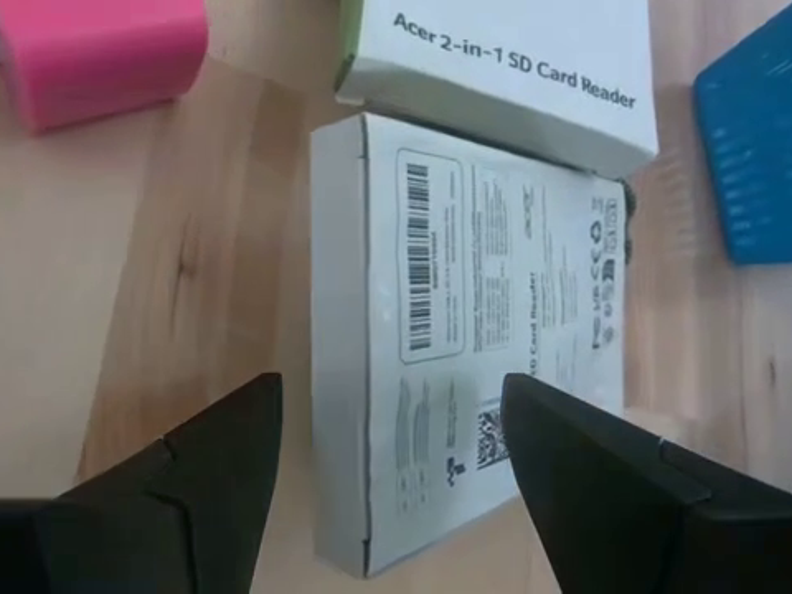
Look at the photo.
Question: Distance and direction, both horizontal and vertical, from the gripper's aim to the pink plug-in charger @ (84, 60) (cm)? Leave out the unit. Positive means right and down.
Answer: -6.0, -6.3

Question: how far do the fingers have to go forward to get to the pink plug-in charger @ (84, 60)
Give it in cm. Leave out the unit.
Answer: 1.6

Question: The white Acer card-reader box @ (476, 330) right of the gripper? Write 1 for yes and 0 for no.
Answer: 1

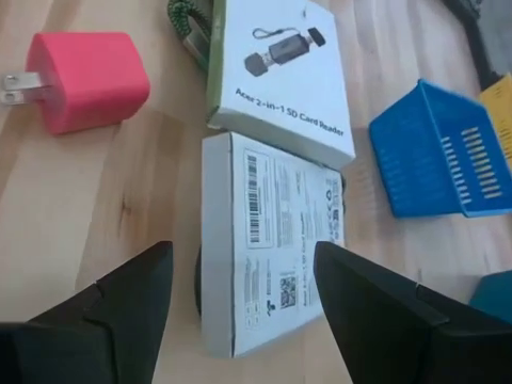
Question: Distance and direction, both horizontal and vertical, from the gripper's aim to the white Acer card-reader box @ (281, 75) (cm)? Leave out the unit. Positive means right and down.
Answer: 2.7, -5.0

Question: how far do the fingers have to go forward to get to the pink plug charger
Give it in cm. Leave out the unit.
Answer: 4.9

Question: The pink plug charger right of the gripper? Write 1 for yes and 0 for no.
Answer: 0

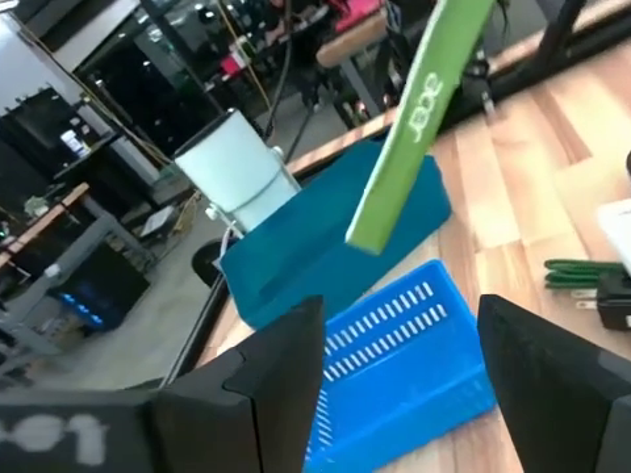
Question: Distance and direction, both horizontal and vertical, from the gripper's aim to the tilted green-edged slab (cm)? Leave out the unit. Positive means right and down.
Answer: 0.8, -4.4

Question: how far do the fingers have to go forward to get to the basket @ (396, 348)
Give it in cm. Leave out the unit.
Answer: 21.3

